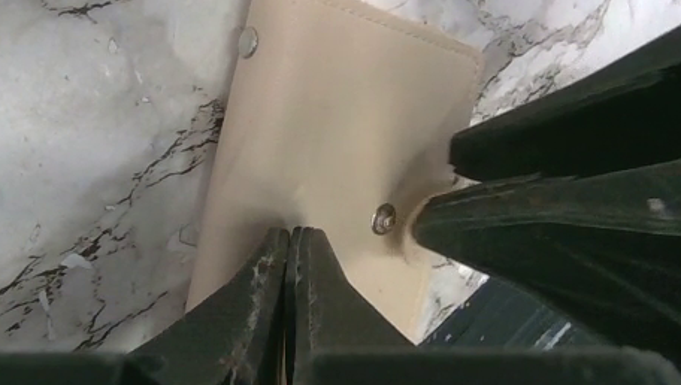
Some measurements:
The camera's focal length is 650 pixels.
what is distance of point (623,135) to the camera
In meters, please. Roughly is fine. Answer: Around 0.14 m
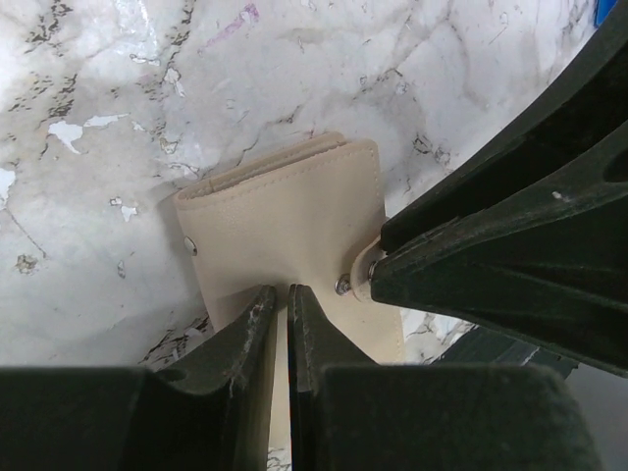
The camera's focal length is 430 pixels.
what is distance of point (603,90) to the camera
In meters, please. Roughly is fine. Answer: Around 0.11 m
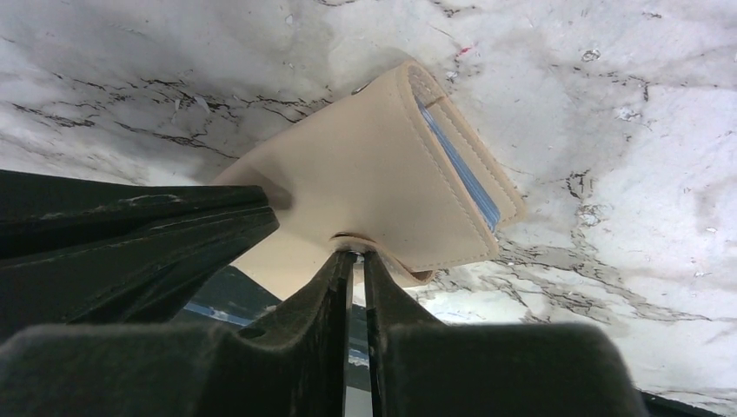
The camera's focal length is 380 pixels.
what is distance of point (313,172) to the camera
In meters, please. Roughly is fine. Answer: Around 0.12 m
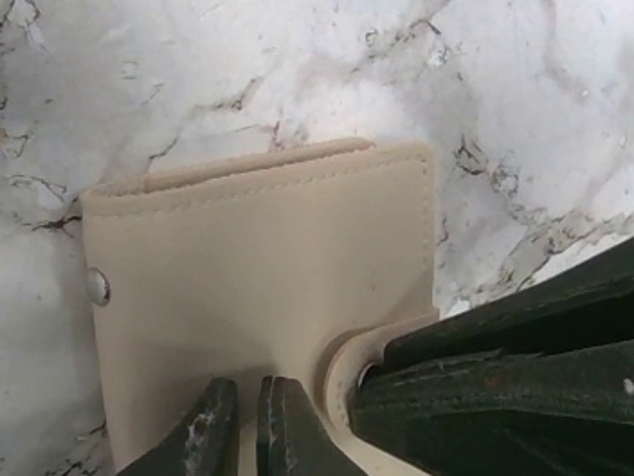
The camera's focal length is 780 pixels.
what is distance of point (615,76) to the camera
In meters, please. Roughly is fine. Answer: Around 0.25 m
